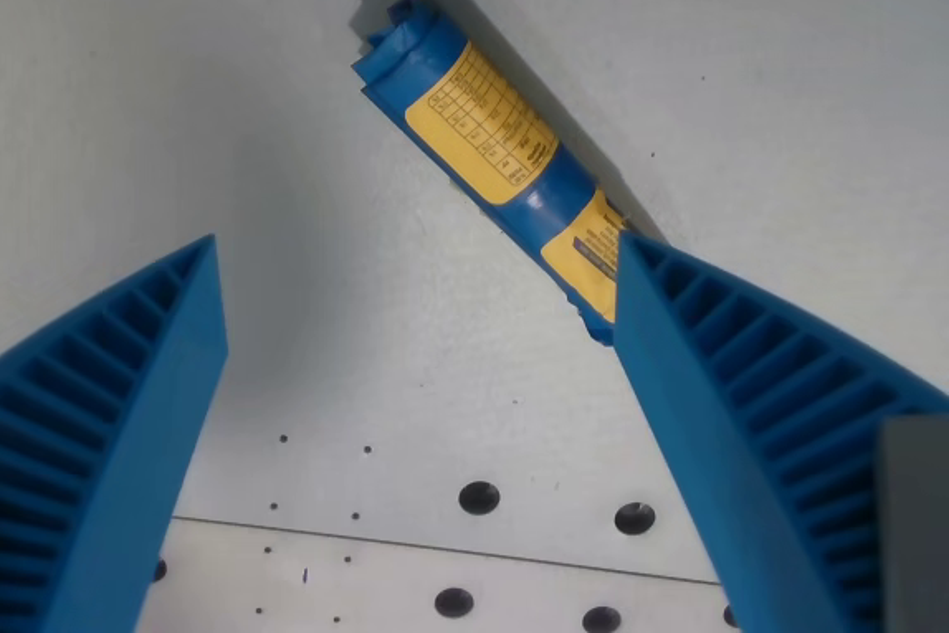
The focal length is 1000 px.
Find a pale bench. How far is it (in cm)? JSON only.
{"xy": [106, 121], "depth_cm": 35.6}
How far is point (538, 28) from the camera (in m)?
0.347
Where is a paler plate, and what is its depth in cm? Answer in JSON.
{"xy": [386, 582], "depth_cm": 44.7}
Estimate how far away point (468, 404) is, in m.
0.408
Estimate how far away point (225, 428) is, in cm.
41.0
